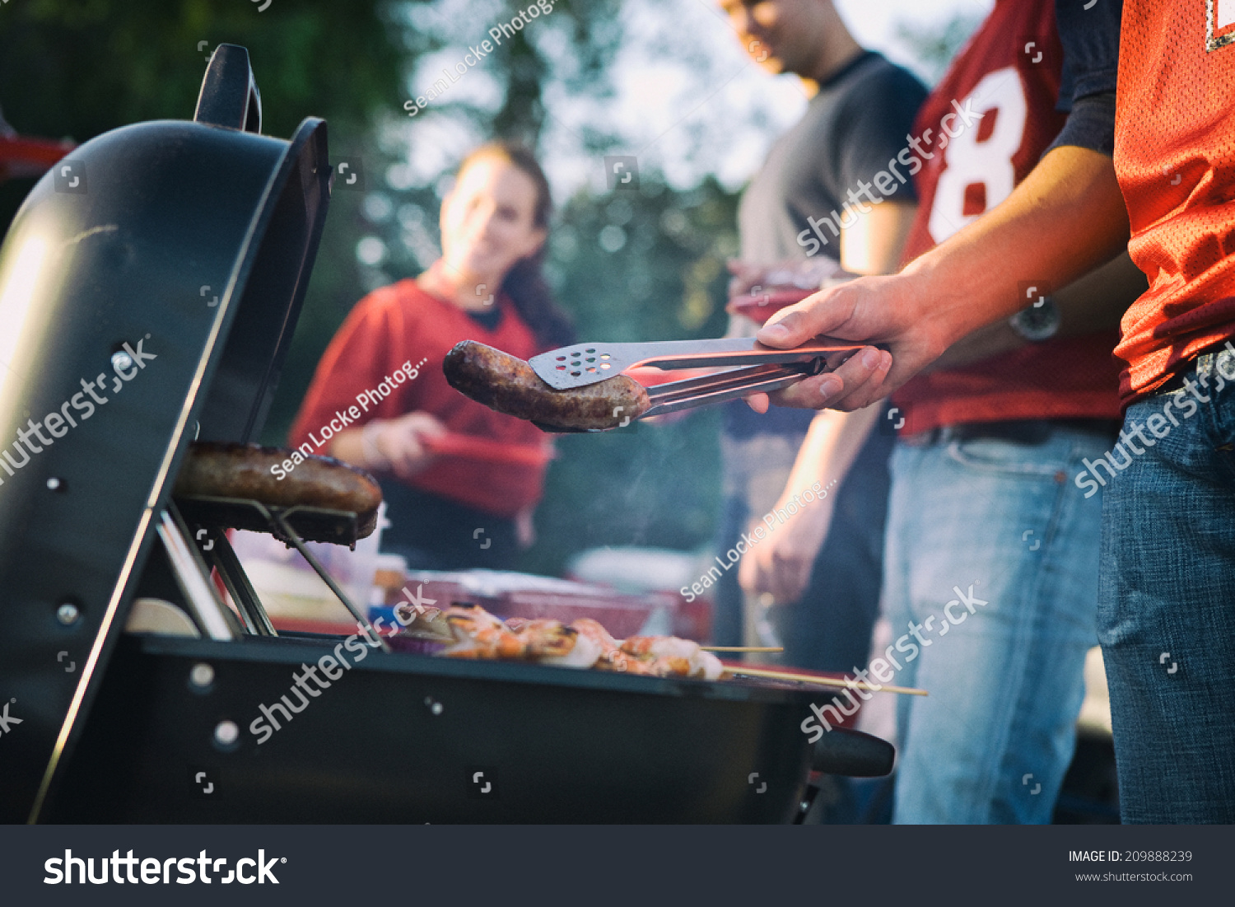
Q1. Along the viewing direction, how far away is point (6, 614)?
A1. The camera's distance to point (6, 614) comes out to 76.5 cm.

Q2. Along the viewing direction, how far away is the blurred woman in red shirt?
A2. Seen from the camera, the blurred woman in red shirt lies at a depth of 182.7 cm.

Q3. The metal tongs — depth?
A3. From the viewpoint of this photo, the metal tongs are 88.0 cm away.

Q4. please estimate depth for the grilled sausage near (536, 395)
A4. The range from the camera to the grilled sausage near (536, 395) is 85.9 cm.

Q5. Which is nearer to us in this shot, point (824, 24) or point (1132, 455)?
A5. Of point (824, 24) and point (1132, 455), the lower depth value goes to point (1132, 455).

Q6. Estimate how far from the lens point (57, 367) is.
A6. Point (57, 367) is at a depth of 78.6 cm.

